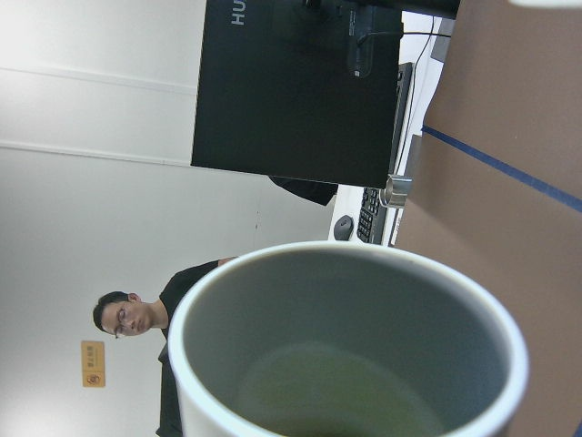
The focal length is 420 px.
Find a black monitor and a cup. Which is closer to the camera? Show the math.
Black monitor: pixel (297, 99), depth: about 65.4 cm
Cup: pixel (340, 339), depth: about 14.9 cm
Compare the depths: 14.9 < 65.4
Closer: cup
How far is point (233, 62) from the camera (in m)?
0.631
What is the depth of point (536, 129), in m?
0.417
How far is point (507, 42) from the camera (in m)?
0.473
